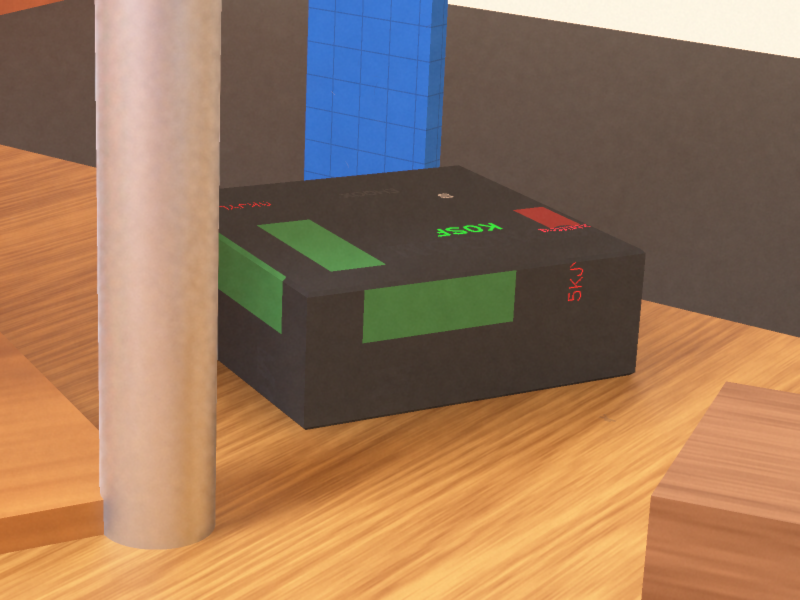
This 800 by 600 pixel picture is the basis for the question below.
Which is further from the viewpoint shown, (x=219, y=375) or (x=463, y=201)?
(x=463, y=201)

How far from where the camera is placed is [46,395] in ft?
1.167

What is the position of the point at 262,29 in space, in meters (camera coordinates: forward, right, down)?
(4.803, -0.360, -0.708)

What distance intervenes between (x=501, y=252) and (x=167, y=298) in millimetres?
105

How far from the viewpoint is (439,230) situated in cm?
39.6

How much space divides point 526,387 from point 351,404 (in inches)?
1.64

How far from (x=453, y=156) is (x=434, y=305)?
3.230 meters

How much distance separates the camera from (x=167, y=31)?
28.2cm

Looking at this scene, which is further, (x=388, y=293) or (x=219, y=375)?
(x=219, y=375)

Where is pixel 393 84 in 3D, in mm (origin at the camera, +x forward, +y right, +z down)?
(2135, -8, -251)

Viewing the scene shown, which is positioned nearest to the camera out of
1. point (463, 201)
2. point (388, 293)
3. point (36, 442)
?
point (36, 442)

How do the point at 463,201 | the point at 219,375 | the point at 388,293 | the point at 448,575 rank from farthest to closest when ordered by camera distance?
1. the point at 463,201
2. the point at 219,375
3. the point at 388,293
4. the point at 448,575

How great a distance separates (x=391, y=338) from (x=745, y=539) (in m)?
0.146

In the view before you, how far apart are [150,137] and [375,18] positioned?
6.120ft

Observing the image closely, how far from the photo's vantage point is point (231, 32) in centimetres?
474.3

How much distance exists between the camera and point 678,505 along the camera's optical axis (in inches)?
9.01

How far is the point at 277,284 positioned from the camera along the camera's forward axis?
0.363 metres

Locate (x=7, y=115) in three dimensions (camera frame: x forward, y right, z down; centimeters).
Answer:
(375.3, -80.3, -37.7)

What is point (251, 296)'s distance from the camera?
0.375 metres

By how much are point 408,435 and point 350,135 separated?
6.045 feet

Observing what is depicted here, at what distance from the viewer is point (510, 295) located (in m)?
0.375

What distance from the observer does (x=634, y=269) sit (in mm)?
389
